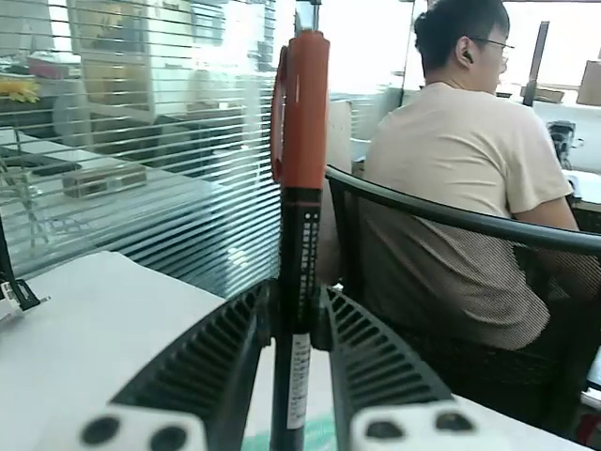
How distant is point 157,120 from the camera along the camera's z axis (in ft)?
2.839

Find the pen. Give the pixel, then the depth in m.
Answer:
(302, 113), 0.118 m

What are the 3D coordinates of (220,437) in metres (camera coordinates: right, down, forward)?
(-0.017, 0.039, 0.079)

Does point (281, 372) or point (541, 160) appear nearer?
point (281, 372)

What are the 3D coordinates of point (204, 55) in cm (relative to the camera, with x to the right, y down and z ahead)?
(-23.1, -37.0, 92.5)

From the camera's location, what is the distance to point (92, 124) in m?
0.760

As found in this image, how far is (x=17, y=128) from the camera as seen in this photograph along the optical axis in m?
0.664

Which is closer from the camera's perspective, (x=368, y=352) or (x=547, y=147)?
(x=368, y=352)

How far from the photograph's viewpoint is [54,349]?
53.1 cm

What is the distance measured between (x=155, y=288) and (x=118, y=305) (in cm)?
6.4

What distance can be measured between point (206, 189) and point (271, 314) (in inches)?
36.78

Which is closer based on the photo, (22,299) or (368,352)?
(368,352)

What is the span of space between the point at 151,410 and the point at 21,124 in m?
0.754

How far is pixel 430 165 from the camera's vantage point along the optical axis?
81.9cm

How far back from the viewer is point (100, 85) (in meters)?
0.757

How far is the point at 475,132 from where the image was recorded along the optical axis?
2.600ft

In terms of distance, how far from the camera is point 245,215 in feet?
3.790

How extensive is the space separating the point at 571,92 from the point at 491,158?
1948mm
